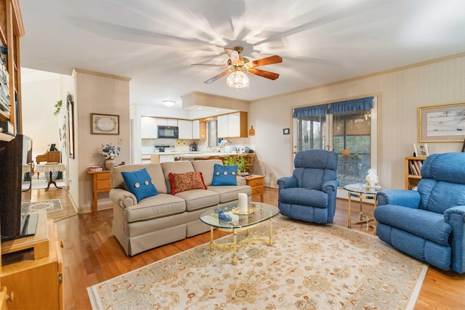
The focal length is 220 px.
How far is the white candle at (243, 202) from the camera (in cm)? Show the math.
Endpoints: (243, 192), (243, 213)
Actual span ≈ 23.9 cm
Apparent span = 213 - 192 = 21 px
Distance from the camera = focal length * actual span / apparent span = 220 * 23.9 / 21 = 250.4 cm
